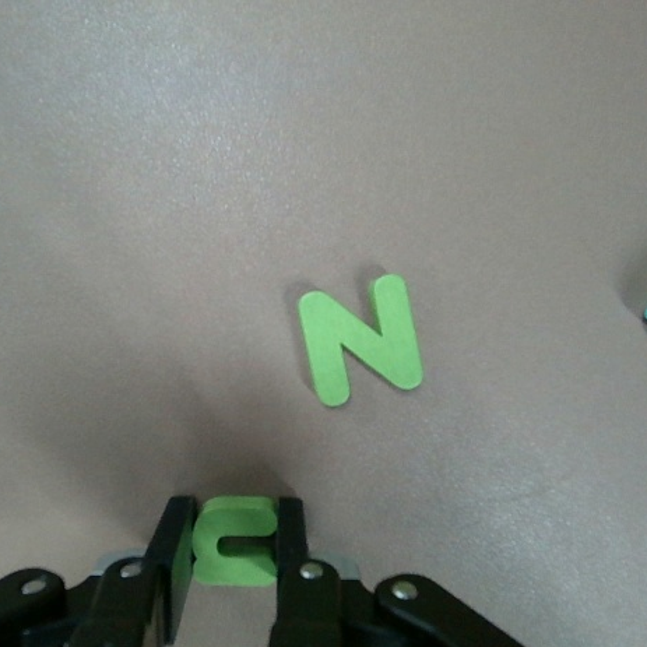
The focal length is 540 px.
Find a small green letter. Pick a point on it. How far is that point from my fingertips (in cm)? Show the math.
Where the fingertips would meet: pixel (234, 546), depth ≈ 16.4 cm
Small green letter: pixel (238, 517), depth ≈ 15.0 cm
Ahead = object depth - fingertip depth = 15.0 - 16.4 = -1.4 cm
Right of the fingertips ≈ 0.2 cm
Down from the fingertips ≈ -1.3 cm
Straight-line distance = √(ahead² + right² + down²) = √((-1.4)² + 0.2² + (-1.3)²) = 1.9 cm
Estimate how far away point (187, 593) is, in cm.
15.9
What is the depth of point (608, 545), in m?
0.160
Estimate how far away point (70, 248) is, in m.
0.150
